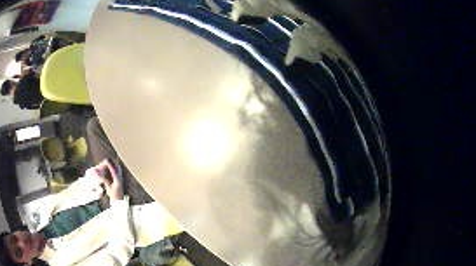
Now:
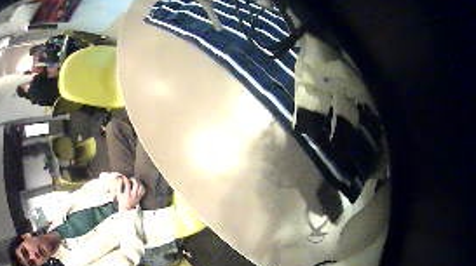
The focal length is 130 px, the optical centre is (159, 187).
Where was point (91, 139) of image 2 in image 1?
[81, 139]
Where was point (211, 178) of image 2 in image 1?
[181, 164]
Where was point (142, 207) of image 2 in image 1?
[130, 202]
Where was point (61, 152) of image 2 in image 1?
[51, 153]
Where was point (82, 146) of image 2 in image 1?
[74, 147]
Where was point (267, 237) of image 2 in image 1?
[262, 241]
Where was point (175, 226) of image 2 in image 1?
[164, 222]
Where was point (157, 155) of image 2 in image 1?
[122, 144]
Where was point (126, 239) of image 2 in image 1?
[113, 237]
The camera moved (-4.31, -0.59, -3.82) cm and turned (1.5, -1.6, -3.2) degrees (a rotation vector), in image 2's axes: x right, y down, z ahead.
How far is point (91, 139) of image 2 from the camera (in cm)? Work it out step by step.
In image 1: (81, 139)
Lens distortion: too large to triangulate
Depth by eye ≈ 234.6 cm
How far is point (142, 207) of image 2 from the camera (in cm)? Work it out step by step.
In image 1: (130, 202)
Lens distortion: small
With the camera's turn undone = (130, 202) rotated by (-1.5, 1.6, 3.2) degrees = (133, 204)
Disparity in x = 133 - 142 = -9 px, too small to triangulate
Depth by eye ≈ 63.3 cm
